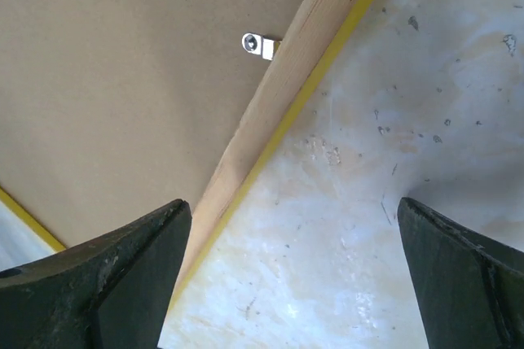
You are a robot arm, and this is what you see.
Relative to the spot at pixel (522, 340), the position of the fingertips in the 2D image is higher.
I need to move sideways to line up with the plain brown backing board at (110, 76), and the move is 10.7 cm to the left.
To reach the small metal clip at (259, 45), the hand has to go left.
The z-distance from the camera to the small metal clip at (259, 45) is 14.8 cm.
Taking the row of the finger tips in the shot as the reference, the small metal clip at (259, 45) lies above it.
